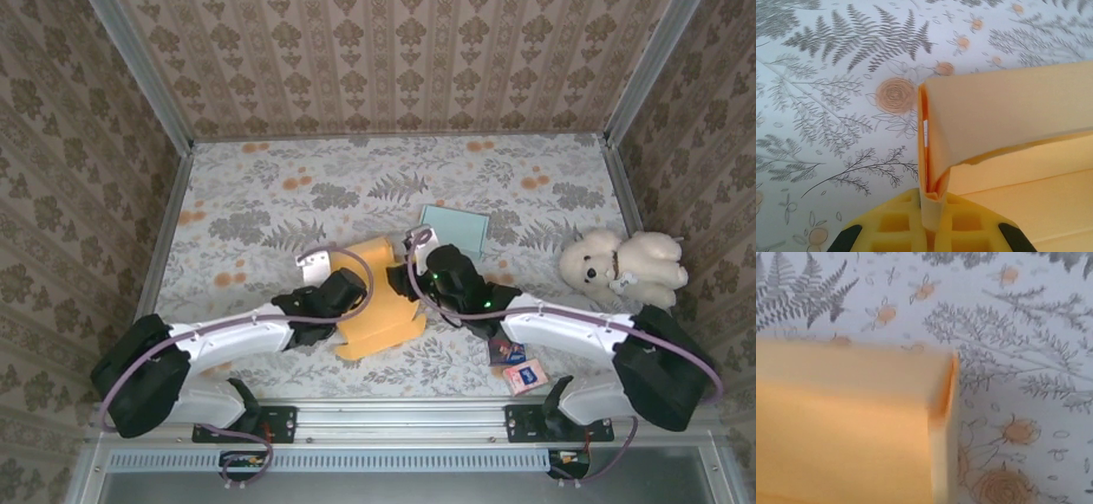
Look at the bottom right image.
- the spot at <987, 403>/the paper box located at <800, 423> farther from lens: spot at <987, 403>
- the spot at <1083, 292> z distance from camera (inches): 13.1
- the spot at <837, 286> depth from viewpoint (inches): 14.4
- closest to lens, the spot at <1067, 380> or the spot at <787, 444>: spot at <787, 444>
